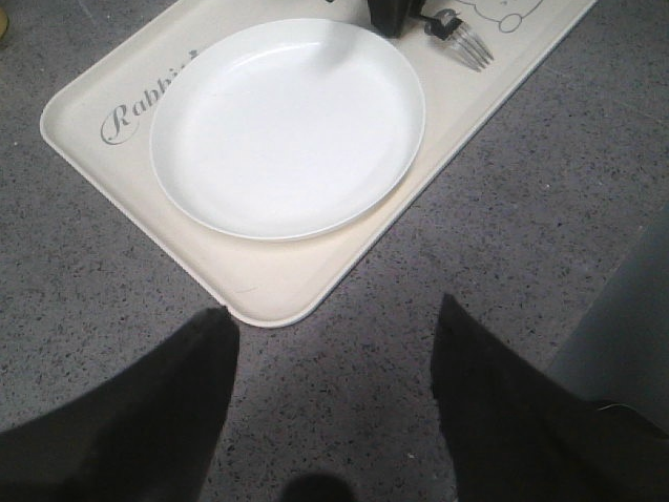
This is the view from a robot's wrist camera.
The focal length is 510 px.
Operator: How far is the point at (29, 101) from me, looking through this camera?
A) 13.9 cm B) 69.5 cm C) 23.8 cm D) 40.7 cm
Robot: D)
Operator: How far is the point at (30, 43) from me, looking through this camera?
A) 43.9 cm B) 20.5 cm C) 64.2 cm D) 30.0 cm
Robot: A)
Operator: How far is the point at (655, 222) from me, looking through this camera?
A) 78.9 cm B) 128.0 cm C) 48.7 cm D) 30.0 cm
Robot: D)
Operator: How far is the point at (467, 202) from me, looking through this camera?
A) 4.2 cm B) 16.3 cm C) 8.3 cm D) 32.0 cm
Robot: D)
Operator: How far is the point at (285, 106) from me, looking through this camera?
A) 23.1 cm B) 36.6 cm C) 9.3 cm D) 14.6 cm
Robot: B)
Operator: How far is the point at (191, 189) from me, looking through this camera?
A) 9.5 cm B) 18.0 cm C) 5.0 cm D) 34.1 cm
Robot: D)
